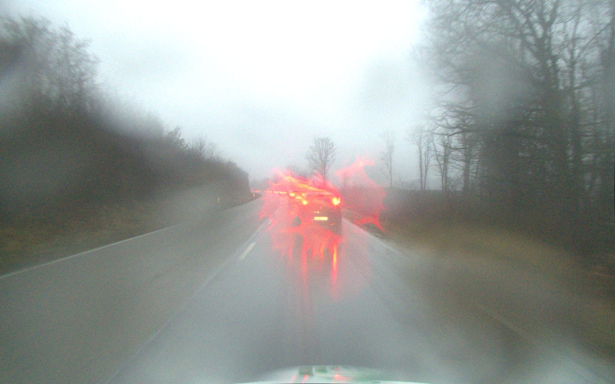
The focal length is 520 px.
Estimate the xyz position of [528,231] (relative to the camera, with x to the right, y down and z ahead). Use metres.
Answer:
(7.00, 1.32, 16.79)

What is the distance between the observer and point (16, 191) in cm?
1760

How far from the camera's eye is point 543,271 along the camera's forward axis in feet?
51.0

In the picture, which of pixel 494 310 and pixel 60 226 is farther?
pixel 60 226

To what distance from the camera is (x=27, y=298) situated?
7.40m

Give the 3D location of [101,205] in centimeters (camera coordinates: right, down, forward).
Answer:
(-1012, 78, 2476)

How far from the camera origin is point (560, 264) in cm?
1402

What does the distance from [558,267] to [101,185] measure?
2055 centimetres

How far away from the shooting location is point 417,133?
31278 mm

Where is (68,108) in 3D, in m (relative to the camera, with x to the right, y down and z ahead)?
(-11.11, -3.51, 23.52)

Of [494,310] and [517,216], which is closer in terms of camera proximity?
[494,310]

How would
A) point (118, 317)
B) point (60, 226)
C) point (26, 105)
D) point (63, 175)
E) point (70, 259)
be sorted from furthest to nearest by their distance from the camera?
1. point (63, 175)
2. point (26, 105)
3. point (60, 226)
4. point (70, 259)
5. point (118, 317)

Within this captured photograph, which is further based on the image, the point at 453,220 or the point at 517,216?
the point at 453,220

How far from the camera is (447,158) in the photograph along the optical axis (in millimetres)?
26642

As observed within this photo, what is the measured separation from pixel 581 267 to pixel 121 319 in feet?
36.3

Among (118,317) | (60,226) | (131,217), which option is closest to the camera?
(118,317)

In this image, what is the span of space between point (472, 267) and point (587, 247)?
4862 mm

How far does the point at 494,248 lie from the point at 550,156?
462 centimetres

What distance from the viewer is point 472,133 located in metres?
27.8

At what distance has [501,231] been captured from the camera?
18552 mm

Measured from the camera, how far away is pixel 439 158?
91.1 feet

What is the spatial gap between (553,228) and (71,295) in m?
13.9

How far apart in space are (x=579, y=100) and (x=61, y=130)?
2130cm
